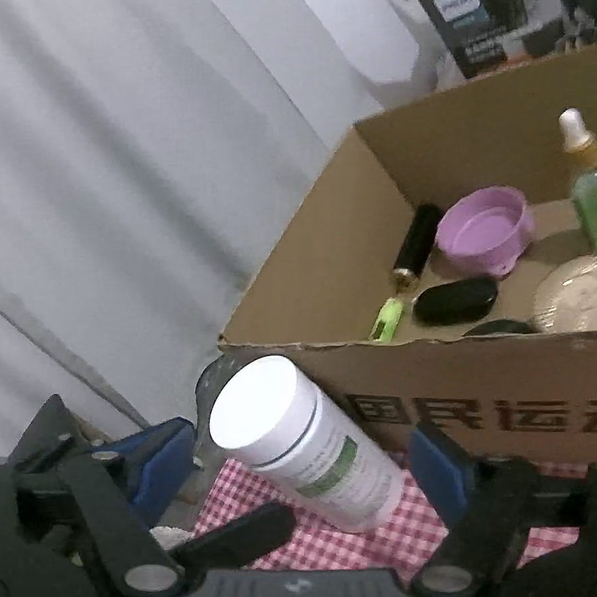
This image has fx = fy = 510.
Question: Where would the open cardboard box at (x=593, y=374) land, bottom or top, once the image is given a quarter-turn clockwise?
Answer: bottom

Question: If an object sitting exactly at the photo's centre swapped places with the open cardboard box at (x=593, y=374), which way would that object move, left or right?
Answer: right

